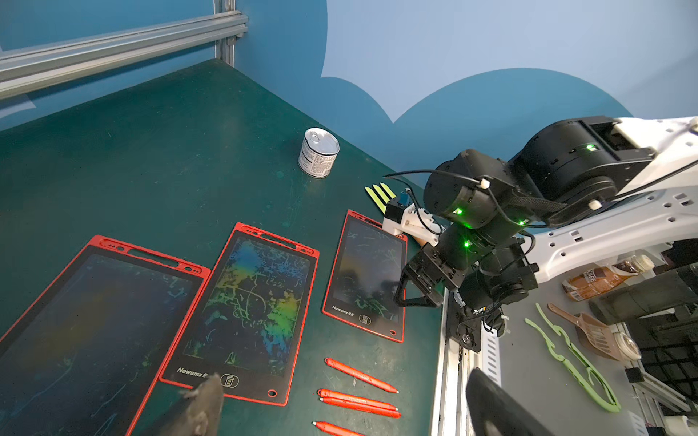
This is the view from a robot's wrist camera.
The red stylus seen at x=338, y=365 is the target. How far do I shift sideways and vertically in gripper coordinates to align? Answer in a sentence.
Aligning the claw with the red stylus seen at x=338, y=365 in the tool frame takes 0.9 cm to the left and 21.2 cm down.
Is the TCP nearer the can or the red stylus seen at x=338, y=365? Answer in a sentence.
Looking at the can and the red stylus seen at x=338, y=365, the one closer to the robot's fingers is the red stylus.
